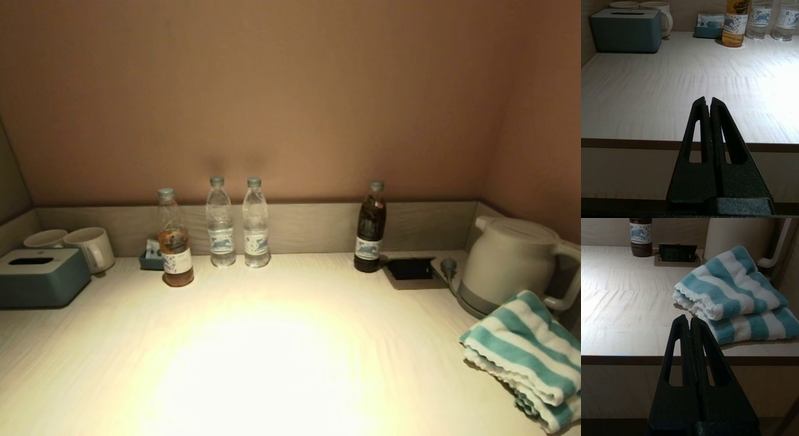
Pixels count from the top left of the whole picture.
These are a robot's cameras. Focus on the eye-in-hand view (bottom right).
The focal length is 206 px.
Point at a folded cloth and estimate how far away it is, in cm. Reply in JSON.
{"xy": [734, 296], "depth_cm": 31.7}
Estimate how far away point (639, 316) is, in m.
0.372
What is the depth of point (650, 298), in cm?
42.6
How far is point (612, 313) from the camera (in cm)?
37.6
